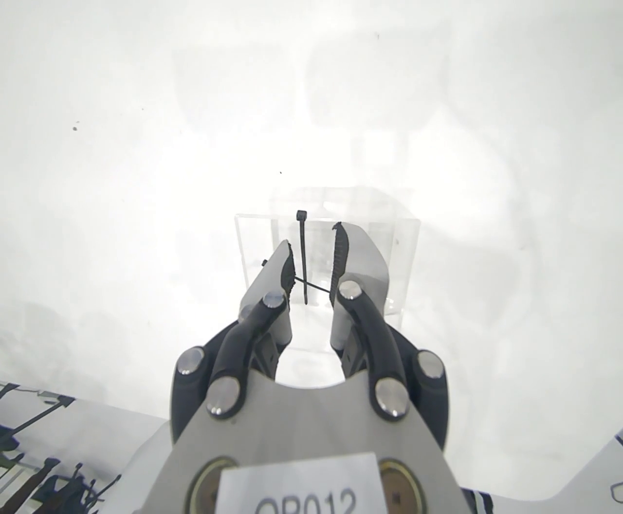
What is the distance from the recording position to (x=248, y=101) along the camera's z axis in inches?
4.98

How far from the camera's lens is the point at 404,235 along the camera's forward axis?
14.3cm

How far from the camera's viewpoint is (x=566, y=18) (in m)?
0.09

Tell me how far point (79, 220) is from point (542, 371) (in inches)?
15.47

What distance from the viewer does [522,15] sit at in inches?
3.76

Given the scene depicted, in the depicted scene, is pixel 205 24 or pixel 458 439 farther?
pixel 458 439

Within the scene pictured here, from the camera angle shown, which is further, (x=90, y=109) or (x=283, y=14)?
(x=90, y=109)

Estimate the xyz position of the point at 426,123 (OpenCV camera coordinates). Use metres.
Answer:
(0.055, -0.064, 0.117)

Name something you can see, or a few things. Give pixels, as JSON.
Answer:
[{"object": "black zip tie", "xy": [303, 252]}, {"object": "crossing tie", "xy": [313, 287]}, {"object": "clear holder", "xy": [400, 273]}]

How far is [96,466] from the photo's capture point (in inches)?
96.62

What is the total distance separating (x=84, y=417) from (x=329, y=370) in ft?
10.33

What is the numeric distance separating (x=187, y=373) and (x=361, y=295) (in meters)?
0.06

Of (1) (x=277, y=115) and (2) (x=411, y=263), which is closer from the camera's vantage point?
(1) (x=277, y=115)

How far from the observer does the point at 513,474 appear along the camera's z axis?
0.22m

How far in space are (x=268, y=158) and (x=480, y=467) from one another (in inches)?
13.92

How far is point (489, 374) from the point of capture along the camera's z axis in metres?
0.17

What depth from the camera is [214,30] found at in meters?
0.12

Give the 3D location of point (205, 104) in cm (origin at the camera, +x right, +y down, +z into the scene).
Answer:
(-7.3, -8.3, 13.1)
